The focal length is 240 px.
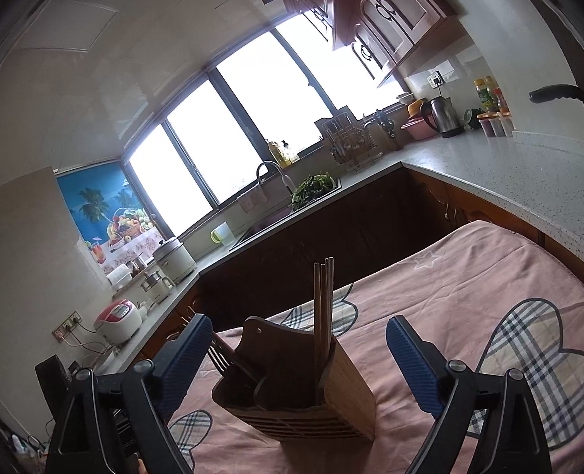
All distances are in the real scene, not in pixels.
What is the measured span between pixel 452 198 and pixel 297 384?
2.417ft

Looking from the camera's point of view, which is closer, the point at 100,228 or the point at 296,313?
the point at 296,313

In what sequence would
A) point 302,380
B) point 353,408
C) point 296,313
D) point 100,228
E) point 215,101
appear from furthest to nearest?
point 215,101 > point 100,228 > point 296,313 > point 302,380 > point 353,408

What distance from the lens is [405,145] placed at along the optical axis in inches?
53.78

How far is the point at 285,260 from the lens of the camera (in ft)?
4.524

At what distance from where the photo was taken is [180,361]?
0.254ft

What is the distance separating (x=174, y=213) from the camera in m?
2.252

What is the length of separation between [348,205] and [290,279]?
0.559 m

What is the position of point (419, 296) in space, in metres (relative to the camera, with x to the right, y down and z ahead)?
(0.215, 0.099, 0.351)

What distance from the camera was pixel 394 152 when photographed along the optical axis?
1322 mm

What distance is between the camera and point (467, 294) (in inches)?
11.13

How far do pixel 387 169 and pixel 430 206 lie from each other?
29.7 cm

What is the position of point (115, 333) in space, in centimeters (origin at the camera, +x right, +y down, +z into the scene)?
(-97.5, 50.7, 95.9)

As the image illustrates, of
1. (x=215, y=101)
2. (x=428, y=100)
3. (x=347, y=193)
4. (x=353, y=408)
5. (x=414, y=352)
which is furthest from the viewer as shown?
(x=215, y=101)

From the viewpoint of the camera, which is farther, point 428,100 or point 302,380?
point 428,100

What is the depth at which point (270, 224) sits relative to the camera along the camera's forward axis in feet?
4.799

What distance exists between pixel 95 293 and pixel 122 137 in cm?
153.0

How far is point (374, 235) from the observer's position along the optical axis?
1237 mm

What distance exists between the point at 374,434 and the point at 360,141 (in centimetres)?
151.9

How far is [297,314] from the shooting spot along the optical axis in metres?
0.520

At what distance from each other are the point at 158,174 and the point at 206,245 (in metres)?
0.937

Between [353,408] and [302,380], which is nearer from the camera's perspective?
[353,408]

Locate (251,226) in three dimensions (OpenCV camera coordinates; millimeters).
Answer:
(-320, -80, 1858)
